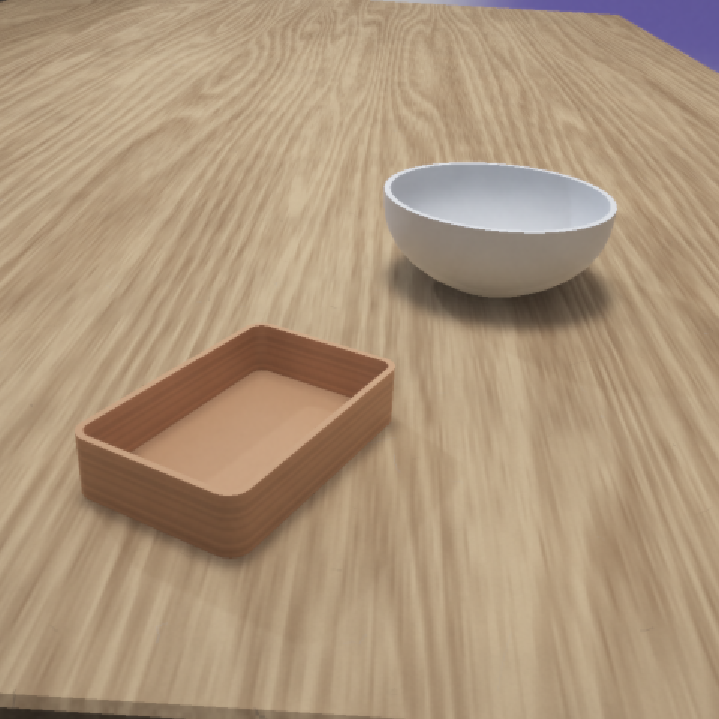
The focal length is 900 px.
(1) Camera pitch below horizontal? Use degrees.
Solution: 27
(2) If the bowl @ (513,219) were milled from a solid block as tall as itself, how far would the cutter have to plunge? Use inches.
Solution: 1.5
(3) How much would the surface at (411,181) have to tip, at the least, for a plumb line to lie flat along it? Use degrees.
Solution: 4
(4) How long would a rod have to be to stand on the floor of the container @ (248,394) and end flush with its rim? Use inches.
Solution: 0.7
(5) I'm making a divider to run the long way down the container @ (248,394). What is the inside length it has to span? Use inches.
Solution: 3.4
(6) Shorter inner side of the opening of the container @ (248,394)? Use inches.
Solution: 2.2
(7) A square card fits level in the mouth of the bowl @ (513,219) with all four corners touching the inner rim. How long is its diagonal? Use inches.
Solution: 3.9
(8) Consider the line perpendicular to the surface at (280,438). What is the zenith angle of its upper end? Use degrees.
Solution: 0
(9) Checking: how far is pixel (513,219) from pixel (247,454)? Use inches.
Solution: 8.9
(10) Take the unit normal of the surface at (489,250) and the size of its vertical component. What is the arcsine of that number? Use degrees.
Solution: 7
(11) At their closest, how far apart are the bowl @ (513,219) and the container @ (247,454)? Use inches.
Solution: 3.3
